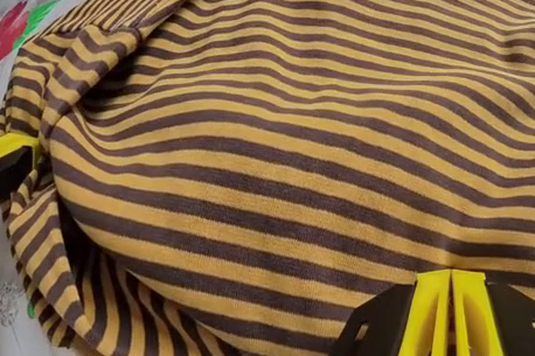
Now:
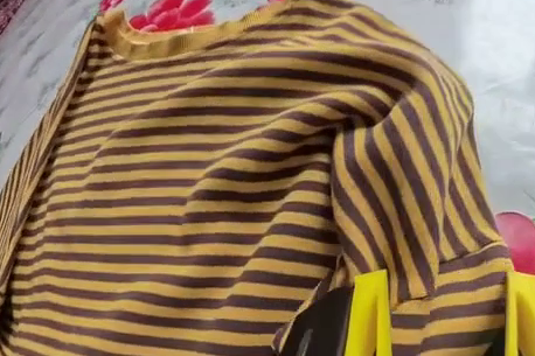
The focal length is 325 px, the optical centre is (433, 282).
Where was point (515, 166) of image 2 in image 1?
out of view
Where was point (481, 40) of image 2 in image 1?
out of view
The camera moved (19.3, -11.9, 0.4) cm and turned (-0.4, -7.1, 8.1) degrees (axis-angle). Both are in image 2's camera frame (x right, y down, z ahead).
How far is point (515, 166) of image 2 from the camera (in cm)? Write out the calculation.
In image 1: out of view, so can't triangulate
Estimated depth ~ 19.3 cm
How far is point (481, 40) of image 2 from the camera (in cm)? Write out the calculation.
In image 1: out of view, so can't triangulate
Estimated depth ~ 20.1 cm
